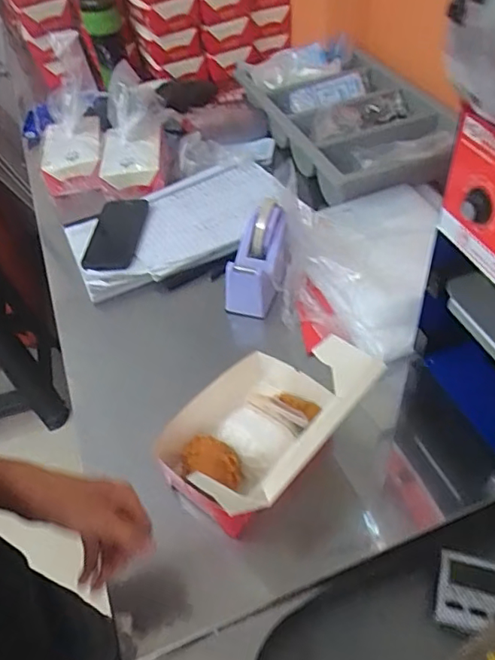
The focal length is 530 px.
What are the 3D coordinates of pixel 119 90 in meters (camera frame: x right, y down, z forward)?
(-0.244, -0.459, 1.028)

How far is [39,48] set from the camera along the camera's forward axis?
1.45m

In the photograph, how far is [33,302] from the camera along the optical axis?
1.81 metres

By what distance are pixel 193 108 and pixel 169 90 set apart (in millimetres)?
143

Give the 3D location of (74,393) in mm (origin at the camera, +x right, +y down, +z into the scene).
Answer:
(-577, 212, 1787)

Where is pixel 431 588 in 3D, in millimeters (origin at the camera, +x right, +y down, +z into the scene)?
(174, 244, 499)

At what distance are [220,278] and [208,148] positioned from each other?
0.39m

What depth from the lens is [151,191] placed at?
0.99 meters

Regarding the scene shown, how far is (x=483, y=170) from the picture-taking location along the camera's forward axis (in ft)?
1.57

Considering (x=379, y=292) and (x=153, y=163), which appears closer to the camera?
(x=379, y=292)

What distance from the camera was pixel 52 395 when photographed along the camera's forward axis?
1.65 meters

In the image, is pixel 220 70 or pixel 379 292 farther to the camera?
pixel 220 70

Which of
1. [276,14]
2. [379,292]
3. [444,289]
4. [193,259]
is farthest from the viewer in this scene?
[276,14]

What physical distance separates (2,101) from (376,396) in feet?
6.86

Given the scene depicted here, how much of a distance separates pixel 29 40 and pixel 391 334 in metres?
1.34

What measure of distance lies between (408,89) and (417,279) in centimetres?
55.3

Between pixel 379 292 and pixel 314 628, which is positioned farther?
pixel 379 292

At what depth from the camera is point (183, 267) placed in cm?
85.1

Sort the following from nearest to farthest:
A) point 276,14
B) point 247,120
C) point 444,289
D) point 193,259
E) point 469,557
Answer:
point 469,557 → point 444,289 → point 193,259 → point 247,120 → point 276,14

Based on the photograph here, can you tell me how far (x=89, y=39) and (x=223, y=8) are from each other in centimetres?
39.9

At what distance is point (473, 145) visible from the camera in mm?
471

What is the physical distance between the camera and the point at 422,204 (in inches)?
33.89

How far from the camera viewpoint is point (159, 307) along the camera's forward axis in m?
0.87
